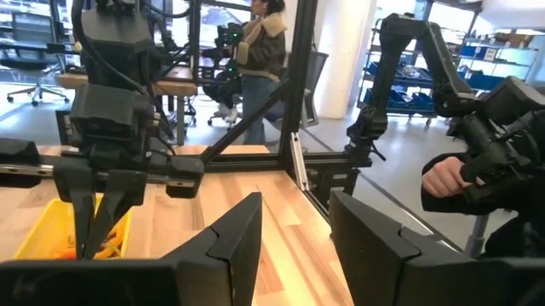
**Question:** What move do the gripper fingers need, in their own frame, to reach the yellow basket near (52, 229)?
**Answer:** left 32.2cm, down 17.3cm, forward 22.6cm

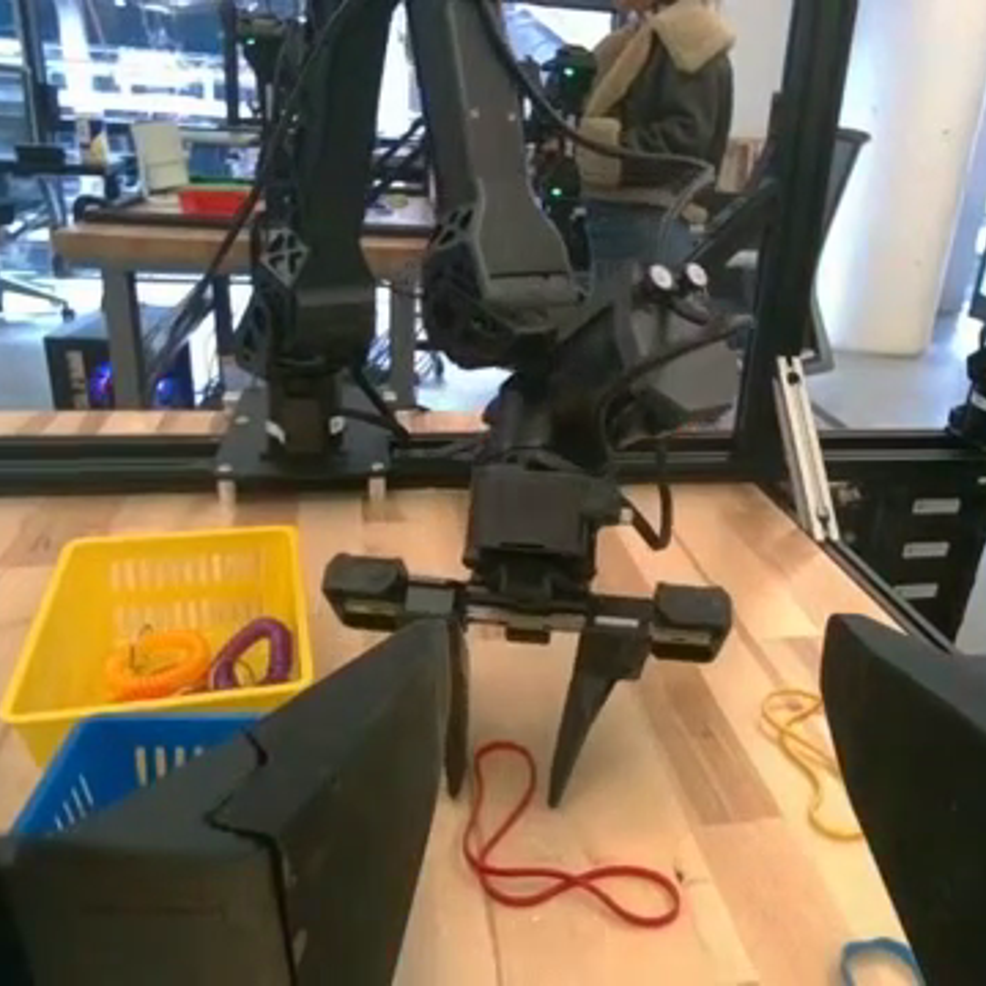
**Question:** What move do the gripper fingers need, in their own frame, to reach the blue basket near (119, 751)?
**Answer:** left 17.6cm, down 14.2cm, forward 17.7cm

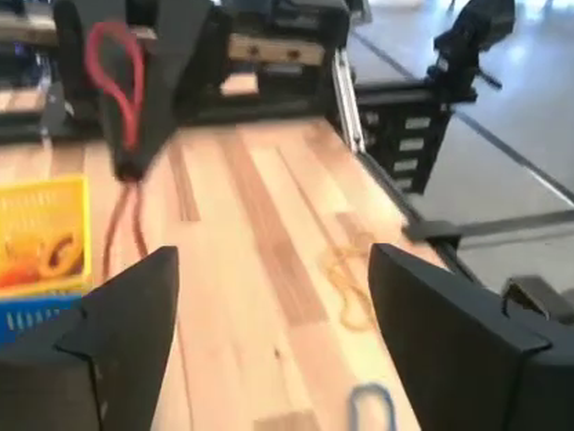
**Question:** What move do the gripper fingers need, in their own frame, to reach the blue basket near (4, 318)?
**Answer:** left 18.7cm, down 15.2cm, forward 18.4cm

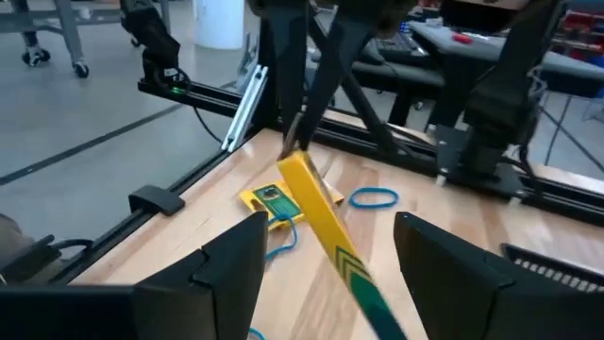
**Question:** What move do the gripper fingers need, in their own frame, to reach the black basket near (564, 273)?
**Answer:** right 23.0cm, down 13.0cm, forward 13.3cm

